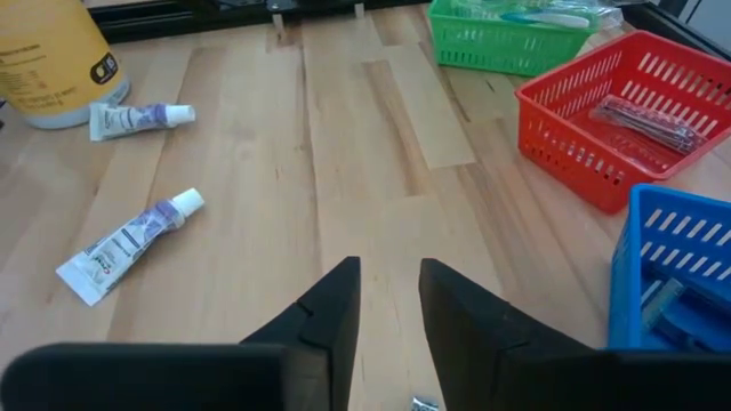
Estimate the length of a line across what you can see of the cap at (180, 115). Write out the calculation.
Physical size ≈ 2.5 cm
Edges: (166, 115), (194, 115)
Size in pixels = 194 - 166 = 28 px
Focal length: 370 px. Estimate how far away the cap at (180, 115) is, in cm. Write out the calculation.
Distance from the camera = focal length × physical size / size in pixels = 370 × 2.5 / 28 = 33.0 cm
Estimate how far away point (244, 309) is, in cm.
23.6
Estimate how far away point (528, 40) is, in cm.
34.5
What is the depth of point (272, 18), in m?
0.486
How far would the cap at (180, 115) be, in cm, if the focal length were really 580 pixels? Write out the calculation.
Distance from the camera = focal length × physical size / size in pixels = 580 × 2.5 / 28 = 51.8 cm
